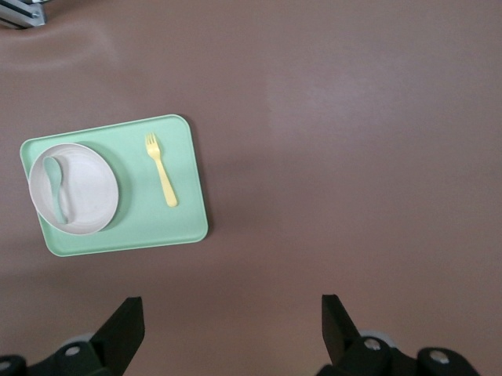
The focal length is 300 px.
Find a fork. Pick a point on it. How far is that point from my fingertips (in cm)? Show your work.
Where the fingertips would meet: pixel (233, 299), depth ≈ 16.4 cm
Fork: pixel (152, 146), depth ≈ 60.9 cm
Ahead = object depth - fingertip depth = 60.9 - 16.4 = 44.5 cm
Right of the fingertips ≈ -19.1 cm
Down from the fingertips ≈ -14.5 cm
Distance = √(ahead² + right² + down²) = √(44.5² + (-19.1)² + (-14.5)²) = 50.6 cm
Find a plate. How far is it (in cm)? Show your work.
Location: (89, 188)
Edge pixels: (73, 143), (73, 234)
Span in pixels = 234 - 143 = 91 px
True span ≈ 19.7 cm
Depth = focal length · true span / span in pixels = 300 · 19.7 / 91 = 64.9 cm
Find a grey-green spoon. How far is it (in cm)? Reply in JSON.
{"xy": [51, 164], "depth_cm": 61.9}
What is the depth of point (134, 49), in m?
0.581
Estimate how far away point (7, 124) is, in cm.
64.2
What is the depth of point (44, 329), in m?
0.740
